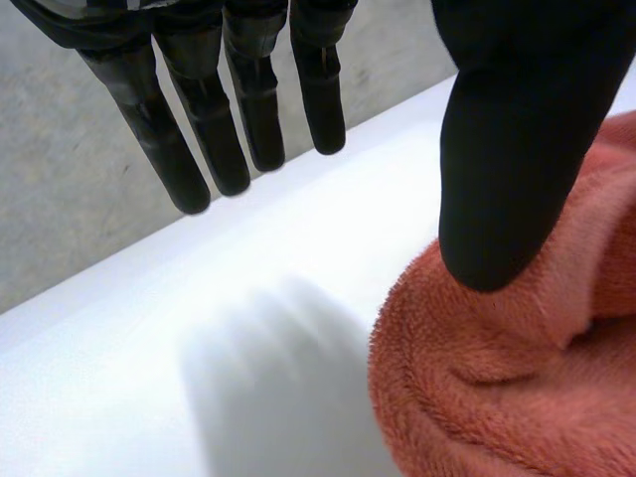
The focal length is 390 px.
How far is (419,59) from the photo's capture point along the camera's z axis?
2.419 feet

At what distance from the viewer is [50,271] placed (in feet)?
1.78

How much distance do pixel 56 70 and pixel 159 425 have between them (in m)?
0.48

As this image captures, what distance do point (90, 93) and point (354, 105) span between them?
413mm

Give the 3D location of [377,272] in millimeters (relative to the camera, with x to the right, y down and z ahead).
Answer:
(40, 21, 267)

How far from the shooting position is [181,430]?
22.3 cm

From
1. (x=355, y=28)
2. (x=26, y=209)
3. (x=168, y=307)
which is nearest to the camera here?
(x=168, y=307)

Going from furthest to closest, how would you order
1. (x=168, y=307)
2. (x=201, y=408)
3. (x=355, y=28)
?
(x=355, y=28)
(x=168, y=307)
(x=201, y=408)

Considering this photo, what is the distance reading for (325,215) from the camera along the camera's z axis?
381 mm

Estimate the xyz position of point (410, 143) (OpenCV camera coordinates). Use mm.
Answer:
(111, -119, 472)

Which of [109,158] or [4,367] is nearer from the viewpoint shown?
[4,367]

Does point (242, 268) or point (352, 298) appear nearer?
point (352, 298)

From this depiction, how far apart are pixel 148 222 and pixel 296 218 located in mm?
297

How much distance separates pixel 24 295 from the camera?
1.751 feet

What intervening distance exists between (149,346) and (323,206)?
20.6cm

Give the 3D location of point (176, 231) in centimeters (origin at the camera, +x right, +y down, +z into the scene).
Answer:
(-20.2, -1.5, 55.1)

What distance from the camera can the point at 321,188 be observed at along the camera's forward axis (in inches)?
17.92

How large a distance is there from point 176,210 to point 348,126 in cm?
32.9

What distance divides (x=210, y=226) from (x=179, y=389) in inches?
11.07

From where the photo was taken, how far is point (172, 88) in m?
0.55

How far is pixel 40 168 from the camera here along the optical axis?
50.9 centimetres

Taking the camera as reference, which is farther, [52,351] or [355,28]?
[355,28]

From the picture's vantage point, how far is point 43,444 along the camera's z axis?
0.26m
